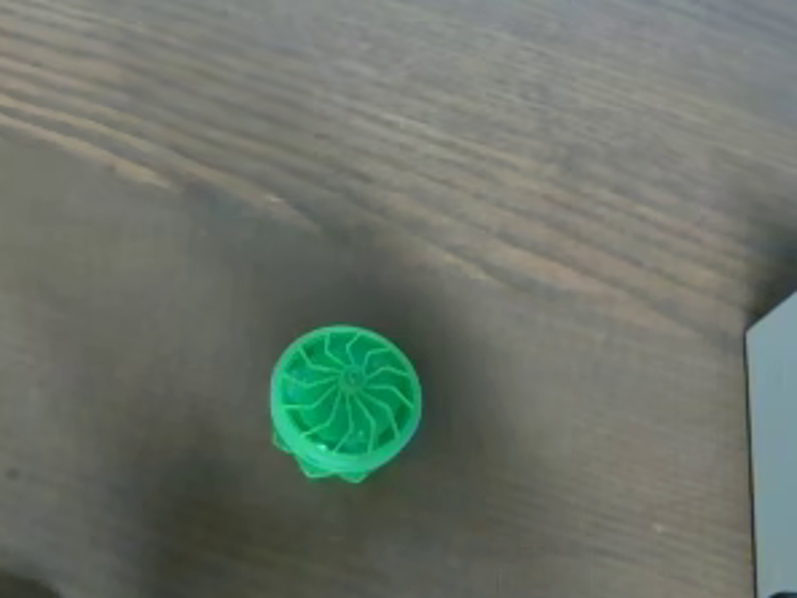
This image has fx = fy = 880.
Q: How far should the jaws open to grab the green round toy @ (347, 387)? Round it.
A: Somewhere near 2 inches.
